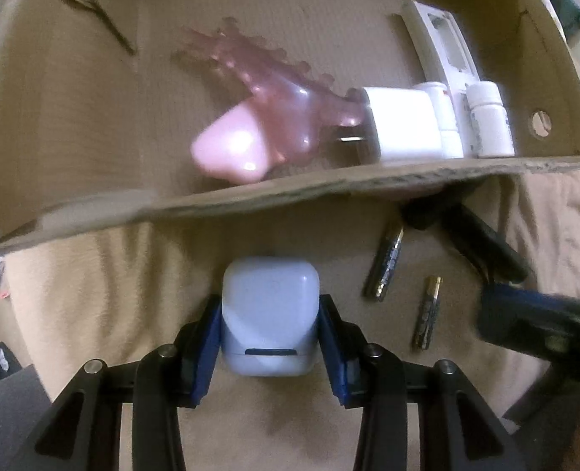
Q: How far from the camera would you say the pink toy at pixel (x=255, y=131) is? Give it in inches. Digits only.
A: 4.0
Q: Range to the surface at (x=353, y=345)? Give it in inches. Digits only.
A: 3.2
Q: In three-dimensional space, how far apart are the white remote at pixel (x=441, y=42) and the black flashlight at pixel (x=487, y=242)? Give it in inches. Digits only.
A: 5.4
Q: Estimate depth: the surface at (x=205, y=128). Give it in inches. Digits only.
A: 4.5
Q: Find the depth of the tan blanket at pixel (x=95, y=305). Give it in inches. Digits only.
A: 4.2
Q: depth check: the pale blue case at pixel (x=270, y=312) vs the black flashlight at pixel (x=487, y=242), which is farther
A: black flashlight
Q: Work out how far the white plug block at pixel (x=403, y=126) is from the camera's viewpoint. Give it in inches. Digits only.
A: 4.3
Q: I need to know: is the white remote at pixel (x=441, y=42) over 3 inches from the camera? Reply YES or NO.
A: YES
